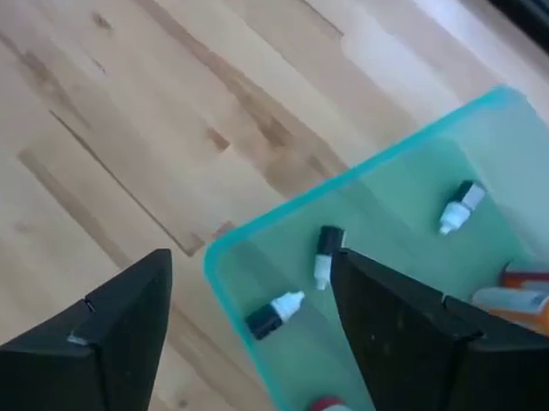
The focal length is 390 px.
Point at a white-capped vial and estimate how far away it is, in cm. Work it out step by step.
Location: (464, 201)
Opposite edges: (441, 234), (477, 183)
Size in the image = √((477 − 441)² + (234 − 183)²) = 62 px
True size ≈ 5.1 cm
Depth = focal length × true size ÷ size in the image = 390 × 5.1 ÷ 62 = 32.1 cm
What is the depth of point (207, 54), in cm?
33.0
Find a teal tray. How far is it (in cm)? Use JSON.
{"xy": [488, 145], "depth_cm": 33.1}
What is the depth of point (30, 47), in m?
0.32
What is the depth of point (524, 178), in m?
0.33
